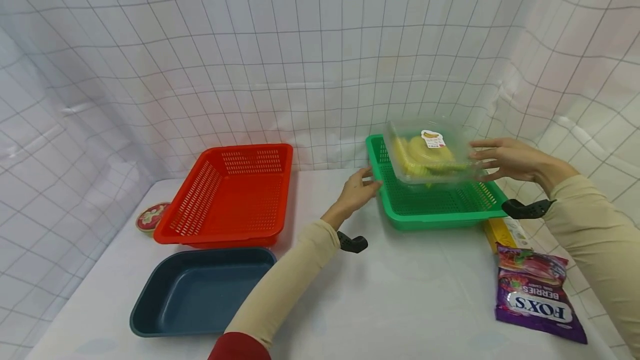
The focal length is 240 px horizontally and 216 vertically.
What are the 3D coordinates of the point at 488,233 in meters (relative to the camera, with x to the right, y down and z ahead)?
(0.367, 0.136, 0.555)

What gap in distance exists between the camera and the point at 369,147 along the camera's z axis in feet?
2.239

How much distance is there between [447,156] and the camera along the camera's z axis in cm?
54.1

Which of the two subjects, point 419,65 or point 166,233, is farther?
point 419,65

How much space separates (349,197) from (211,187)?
1.432ft

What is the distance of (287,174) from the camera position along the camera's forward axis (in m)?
0.611

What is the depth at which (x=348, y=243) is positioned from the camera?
41.5 cm

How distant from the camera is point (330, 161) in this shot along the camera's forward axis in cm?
75.2

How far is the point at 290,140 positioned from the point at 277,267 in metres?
0.436

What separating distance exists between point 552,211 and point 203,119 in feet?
2.459

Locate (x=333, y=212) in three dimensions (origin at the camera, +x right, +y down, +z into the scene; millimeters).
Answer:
(6, 64, 431)

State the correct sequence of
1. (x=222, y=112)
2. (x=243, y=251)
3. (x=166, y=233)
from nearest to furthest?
(x=166, y=233) < (x=243, y=251) < (x=222, y=112)

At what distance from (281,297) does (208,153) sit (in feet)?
1.703

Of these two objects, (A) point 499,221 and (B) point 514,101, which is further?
(A) point 499,221

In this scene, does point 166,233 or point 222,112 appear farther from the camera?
point 222,112

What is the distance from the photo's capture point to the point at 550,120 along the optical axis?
1.490 ft

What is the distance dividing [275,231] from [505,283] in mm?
454

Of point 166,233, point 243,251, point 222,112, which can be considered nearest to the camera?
point 166,233

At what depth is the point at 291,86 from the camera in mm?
578

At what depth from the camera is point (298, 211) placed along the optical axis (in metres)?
0.647

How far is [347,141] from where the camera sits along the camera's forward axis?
721 millimetres

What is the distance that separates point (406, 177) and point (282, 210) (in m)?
0.270

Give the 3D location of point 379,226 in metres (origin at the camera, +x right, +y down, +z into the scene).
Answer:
(0.121, 0.126, 0.591)
